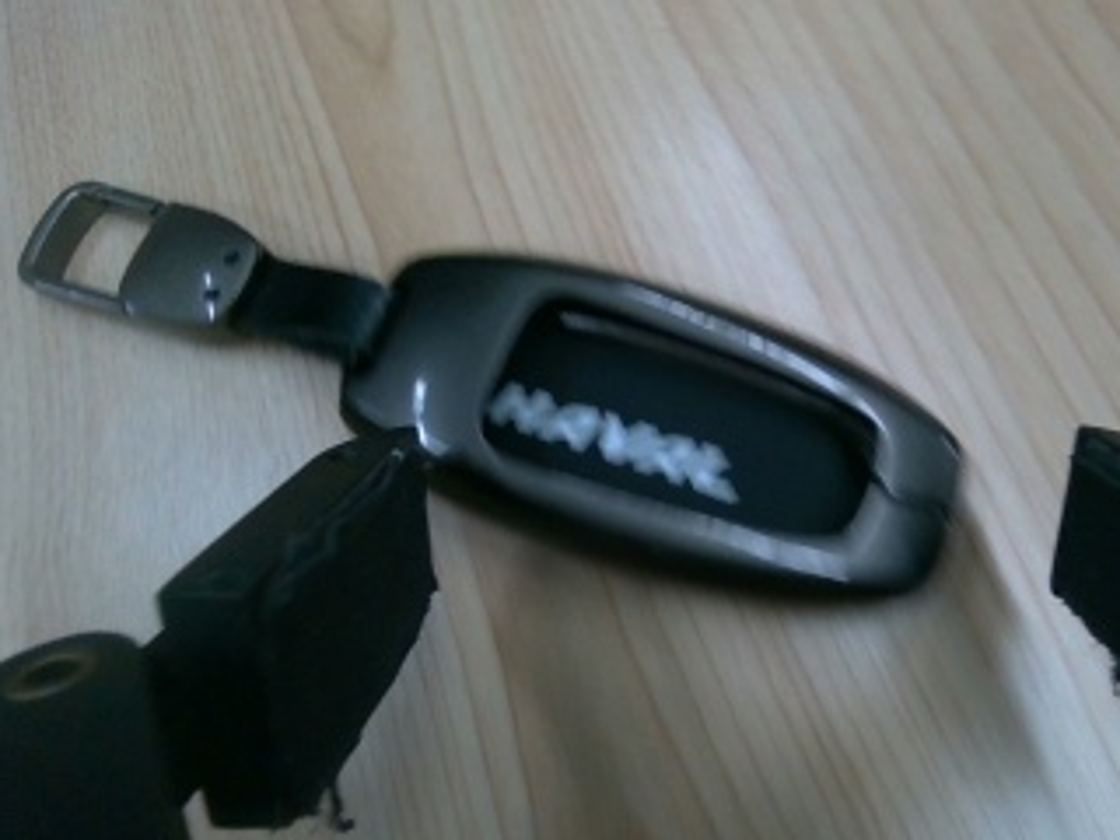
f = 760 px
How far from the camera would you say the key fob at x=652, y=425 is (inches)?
Looks like 4.7 inches.
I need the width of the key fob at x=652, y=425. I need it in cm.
3.8 centimetres or so.
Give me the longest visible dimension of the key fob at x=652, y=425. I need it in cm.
It measures roughly 9.2 centimetres.
